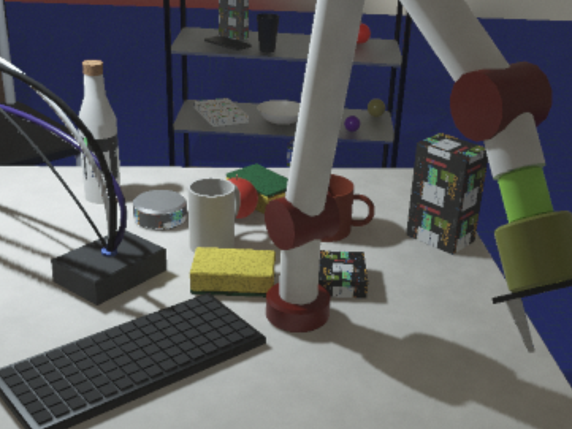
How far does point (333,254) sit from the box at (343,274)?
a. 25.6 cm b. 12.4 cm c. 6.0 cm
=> c.
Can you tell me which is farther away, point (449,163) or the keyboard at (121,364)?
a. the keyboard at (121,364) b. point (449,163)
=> b.
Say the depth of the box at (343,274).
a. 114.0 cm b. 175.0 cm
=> a.
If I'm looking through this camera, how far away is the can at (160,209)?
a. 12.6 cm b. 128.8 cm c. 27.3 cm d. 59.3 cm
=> b.
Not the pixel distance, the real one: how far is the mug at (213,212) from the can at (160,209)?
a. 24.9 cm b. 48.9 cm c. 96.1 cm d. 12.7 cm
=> d.
